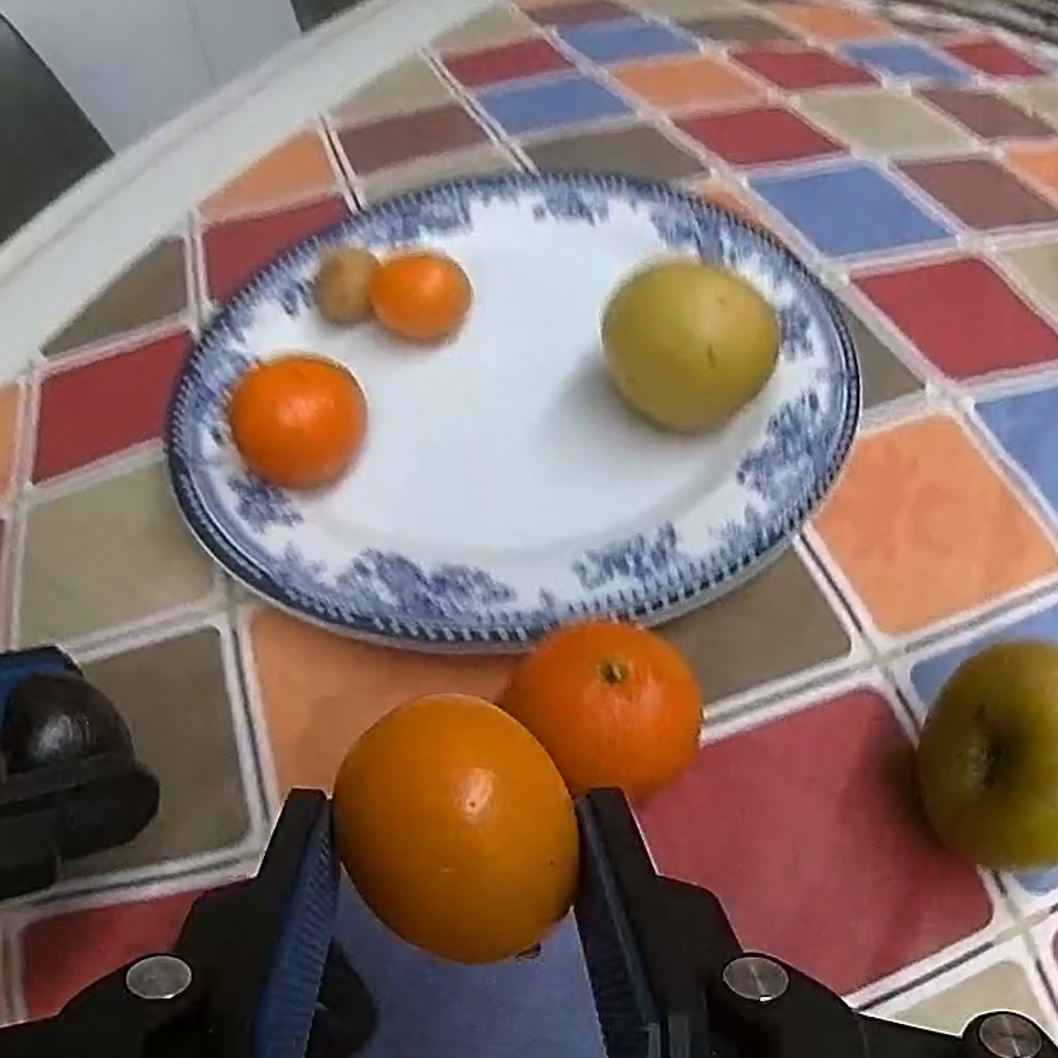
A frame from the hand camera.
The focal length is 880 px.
### How wide does the hand have to open to take the small orange near (295, 413)?
Approximately 3.9 cm.

### Which is closer: the green apple near (1027, 739), the small orange near (295, 413)?
The green apple.

